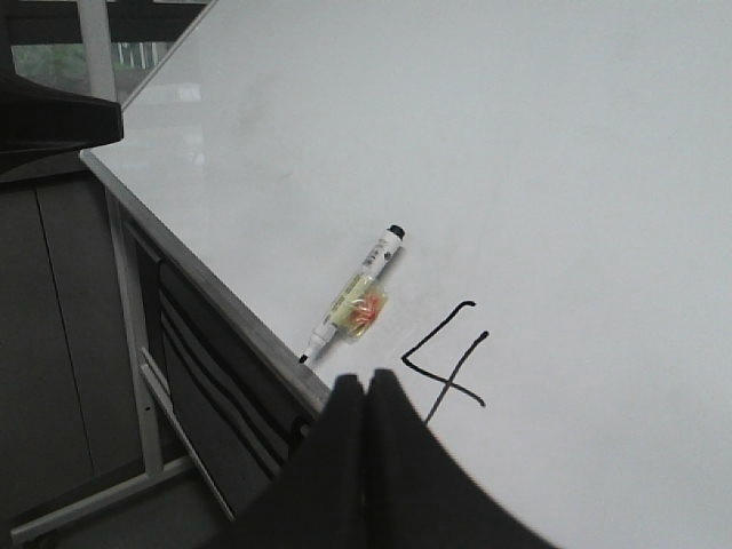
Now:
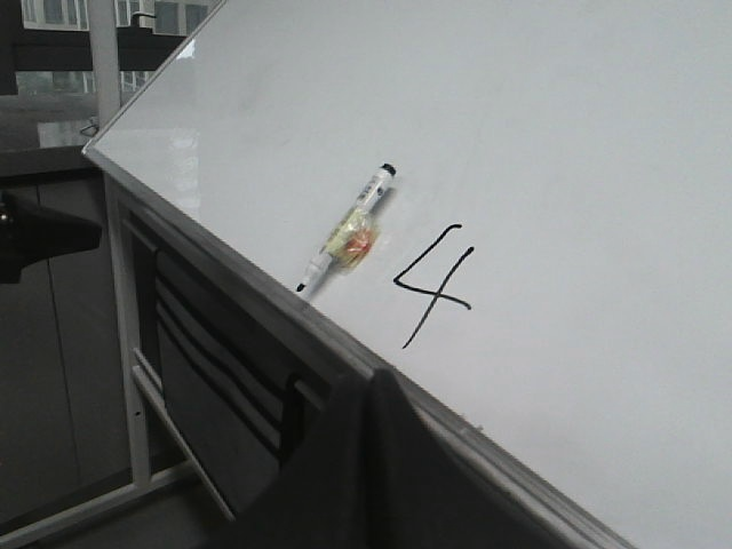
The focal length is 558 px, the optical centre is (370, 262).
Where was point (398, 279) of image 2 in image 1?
[407, 358]
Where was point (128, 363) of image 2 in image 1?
[136, 361]
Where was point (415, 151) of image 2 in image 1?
[426, 204]
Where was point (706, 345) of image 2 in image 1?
out of view
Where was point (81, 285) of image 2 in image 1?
[86, 286]
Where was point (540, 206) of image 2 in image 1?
[561, 292]
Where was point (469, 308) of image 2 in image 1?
[482, 404]
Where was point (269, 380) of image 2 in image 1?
[274, 418]
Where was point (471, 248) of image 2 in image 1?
[485, 333]
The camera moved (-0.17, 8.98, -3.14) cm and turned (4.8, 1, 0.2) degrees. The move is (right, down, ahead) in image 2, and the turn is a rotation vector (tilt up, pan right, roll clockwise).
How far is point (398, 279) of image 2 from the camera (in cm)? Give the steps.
In image 1: (407, 358)
Lens distortion: small
Without the rotation = (407, 358) rotated by (-4.8, -1, -0.2) degrees = (398, 407)
Parallax in y = 407 - 279 = 128 px
Pixels from centre = 407 - 262 = 145 px
Depth = (focal length · move down - pixels from centre · move ahead) / parallax = (558 · 8.98 - 145 · (-3.14)) / 128 = (5010.84 - (-455.3)) / 128 = 5466.14 / 128 = 42.7 cm
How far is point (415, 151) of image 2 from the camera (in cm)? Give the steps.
In image 1: (426, 204)
Lens distortion: small
Without the rotation = (426, 204) rotated by (-4.8, -1, -0.2) degrees = (416, 251)
Parallax in y = 251 - 151 = 100 px
Pixels from centre = 251 - 262 = -11 px
Depth = (focal length · move down - pixels from centre · move ahead) / parallax = (558 · 8.98 - (-11) · (-3.14)) / 100 = (5010.84 - 34.54) / 100 = 4976.3 / 100 = 49.8 cm
